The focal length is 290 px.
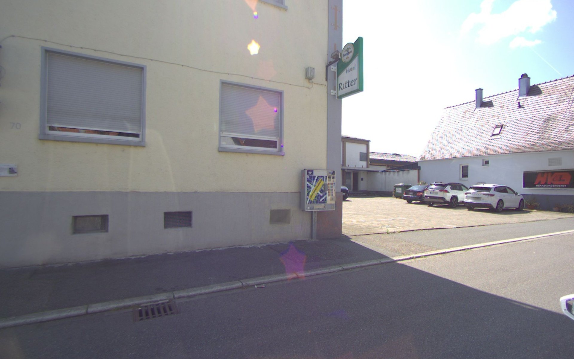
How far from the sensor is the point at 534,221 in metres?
12.6

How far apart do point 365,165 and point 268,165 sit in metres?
28.4

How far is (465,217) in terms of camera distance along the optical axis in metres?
13.7

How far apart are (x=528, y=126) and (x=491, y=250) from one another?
64.7 feet

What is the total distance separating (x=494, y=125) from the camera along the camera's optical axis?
23.4 m

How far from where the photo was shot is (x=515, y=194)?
1882 centimetres

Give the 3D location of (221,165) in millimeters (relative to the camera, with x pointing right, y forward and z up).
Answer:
(-1568, 6846, 359)

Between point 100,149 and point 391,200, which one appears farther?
point 391,200

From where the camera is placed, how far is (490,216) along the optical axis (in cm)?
1445

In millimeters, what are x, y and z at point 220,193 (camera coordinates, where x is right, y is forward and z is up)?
(-1575, 6787, -250)

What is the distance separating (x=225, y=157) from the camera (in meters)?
6.89

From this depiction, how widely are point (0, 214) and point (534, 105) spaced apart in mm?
29427

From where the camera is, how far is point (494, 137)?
2290cm

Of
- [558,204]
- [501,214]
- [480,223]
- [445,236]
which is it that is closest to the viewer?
[445,236]

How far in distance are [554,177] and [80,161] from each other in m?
24.5

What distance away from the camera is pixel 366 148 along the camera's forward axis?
3423 centimetres

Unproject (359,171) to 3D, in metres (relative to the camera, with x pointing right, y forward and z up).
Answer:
(8.12, 33.85, 1.10)

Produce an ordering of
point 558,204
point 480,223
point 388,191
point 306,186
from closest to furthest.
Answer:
point 306,186 → point 480,223 → point 558,204 → point 388,191

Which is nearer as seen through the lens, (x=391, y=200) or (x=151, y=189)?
(x=151, y=189)

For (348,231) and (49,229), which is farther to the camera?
(348,231)

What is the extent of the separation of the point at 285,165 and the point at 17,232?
5401mm

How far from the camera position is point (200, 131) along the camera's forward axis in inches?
260

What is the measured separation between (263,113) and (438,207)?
48.0 ft
